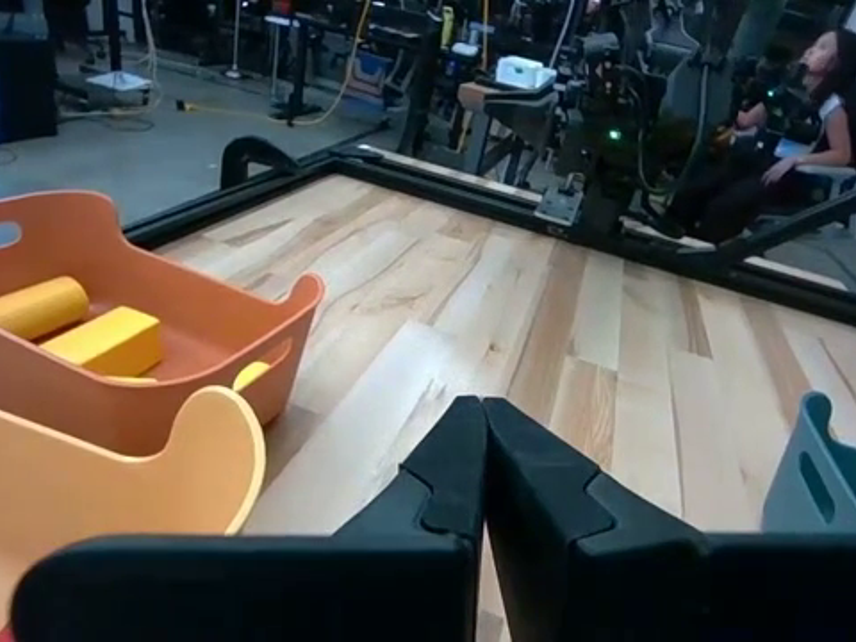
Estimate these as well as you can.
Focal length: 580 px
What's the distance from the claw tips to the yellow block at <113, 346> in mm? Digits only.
276
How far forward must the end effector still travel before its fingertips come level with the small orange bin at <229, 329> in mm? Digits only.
251
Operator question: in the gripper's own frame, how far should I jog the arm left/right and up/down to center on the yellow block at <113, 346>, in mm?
left by 184 and down by 62
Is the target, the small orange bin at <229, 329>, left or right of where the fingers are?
left
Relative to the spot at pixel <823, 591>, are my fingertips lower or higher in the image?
higher
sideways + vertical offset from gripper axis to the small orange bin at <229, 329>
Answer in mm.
left by 140 and down by 72
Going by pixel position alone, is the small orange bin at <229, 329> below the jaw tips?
no
